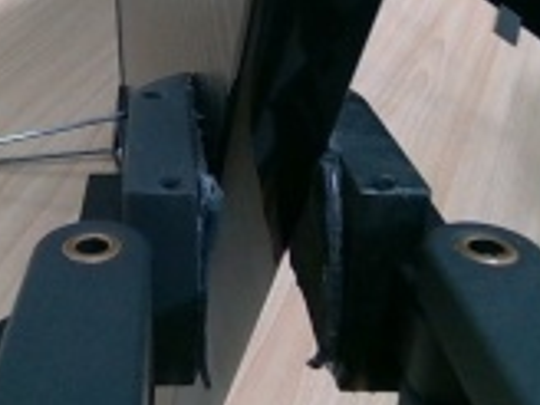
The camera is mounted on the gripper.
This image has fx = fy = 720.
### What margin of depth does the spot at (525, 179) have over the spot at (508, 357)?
about 42.0 centimeters

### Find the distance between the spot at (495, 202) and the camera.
about 45.5 centimeters

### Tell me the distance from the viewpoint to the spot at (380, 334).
about 8.6 centimeters

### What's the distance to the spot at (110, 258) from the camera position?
about 7.2 centimeters

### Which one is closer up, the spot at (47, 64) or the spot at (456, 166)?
the spot at (47, 64)

